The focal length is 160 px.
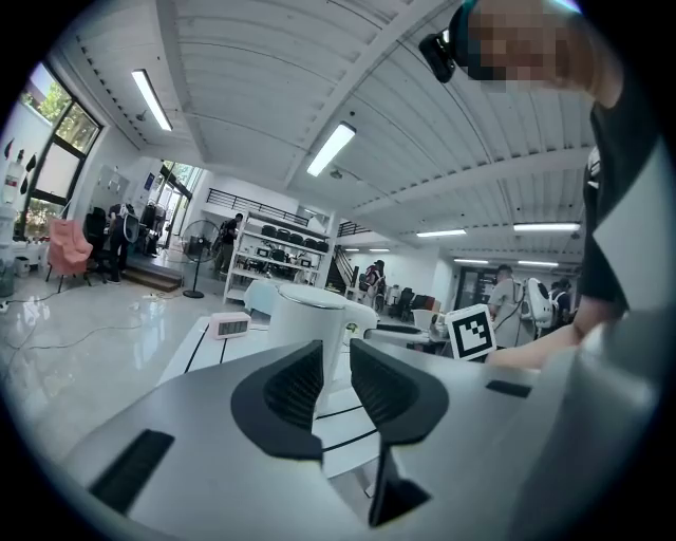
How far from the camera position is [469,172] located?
1.60 metres

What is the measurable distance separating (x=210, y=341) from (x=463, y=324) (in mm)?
600

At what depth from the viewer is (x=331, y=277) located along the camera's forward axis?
538.4 centimetres

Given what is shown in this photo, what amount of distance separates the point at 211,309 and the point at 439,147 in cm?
400.1

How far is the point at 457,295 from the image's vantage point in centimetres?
465.1

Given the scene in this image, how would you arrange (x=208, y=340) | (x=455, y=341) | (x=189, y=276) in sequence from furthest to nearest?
(x=189, y=276) → (x=208, y=340) → (x=455, y=341)

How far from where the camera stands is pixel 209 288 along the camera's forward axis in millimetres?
2988

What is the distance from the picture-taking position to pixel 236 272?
8.532 ft

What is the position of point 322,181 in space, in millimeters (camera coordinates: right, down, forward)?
(-277, -1745, 3032)

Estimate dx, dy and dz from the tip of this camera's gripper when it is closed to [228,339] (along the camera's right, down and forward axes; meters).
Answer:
(-0.353, 0.183, 0.317)

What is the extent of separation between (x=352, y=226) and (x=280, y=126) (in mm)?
4089

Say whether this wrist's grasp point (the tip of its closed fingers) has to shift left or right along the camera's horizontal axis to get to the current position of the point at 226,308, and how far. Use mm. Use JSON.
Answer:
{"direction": "left", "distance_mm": 1904}

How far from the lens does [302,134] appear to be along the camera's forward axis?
1.84 meters

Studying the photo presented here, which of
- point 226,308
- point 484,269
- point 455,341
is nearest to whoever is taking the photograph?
point 455,341

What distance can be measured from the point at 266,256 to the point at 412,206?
320.2cm

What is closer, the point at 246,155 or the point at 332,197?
the point at 246,155

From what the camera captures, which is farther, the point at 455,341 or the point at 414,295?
the point at 414,295

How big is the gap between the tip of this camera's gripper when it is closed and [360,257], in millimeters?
5857

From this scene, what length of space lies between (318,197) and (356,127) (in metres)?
2.22

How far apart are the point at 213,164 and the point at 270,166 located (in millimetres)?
1317

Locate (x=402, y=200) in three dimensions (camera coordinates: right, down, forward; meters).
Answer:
(1.250, -1.237, 2.731)

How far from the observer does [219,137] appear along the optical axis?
1.90 metres

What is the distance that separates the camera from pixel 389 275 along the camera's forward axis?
5.27 m

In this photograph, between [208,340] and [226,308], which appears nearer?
[208,340]

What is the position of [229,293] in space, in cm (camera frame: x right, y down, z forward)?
(-208.3, 53.2, 275.6)

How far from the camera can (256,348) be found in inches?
17.52

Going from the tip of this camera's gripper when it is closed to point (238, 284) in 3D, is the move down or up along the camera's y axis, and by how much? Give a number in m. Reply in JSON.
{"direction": "down", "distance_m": 0.407}
